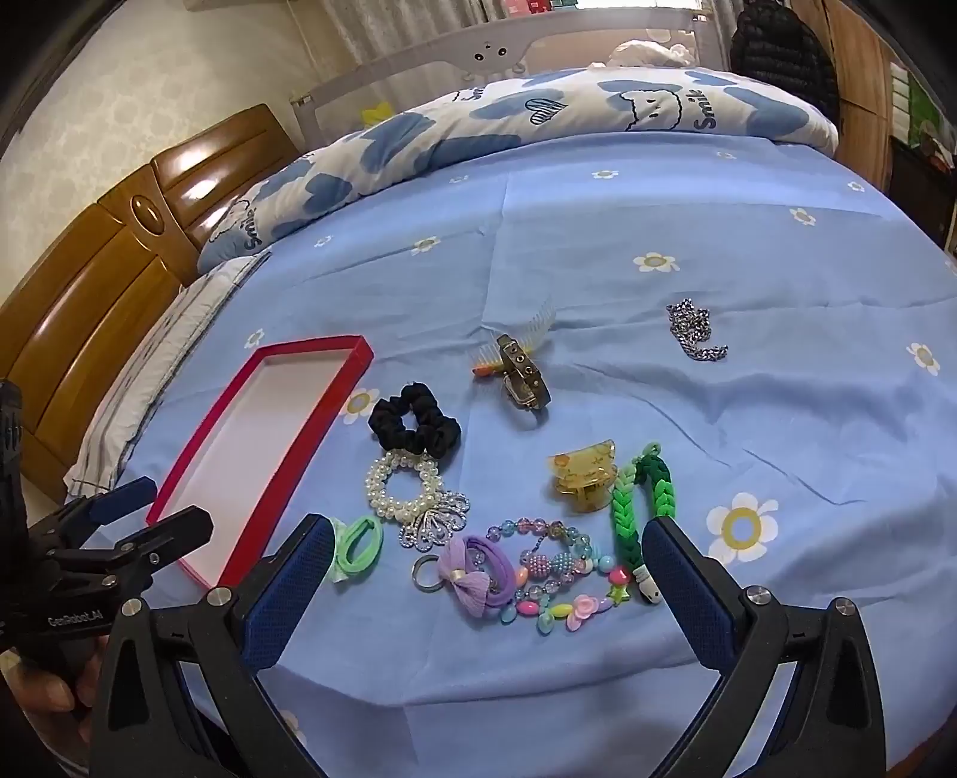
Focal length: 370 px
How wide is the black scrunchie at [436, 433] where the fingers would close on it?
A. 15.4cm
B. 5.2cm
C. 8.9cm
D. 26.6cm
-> B
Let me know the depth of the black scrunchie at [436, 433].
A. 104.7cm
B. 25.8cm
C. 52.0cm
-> B
